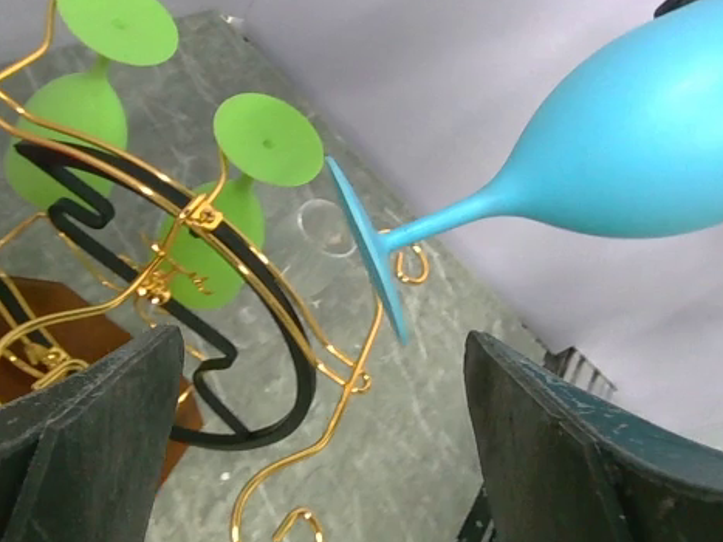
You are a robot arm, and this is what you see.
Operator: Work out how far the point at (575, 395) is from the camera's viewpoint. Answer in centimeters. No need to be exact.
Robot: 11 cm
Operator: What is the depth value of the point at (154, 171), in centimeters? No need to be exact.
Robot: 30 cm
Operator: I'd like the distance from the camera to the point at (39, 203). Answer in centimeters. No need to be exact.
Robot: 45 cm
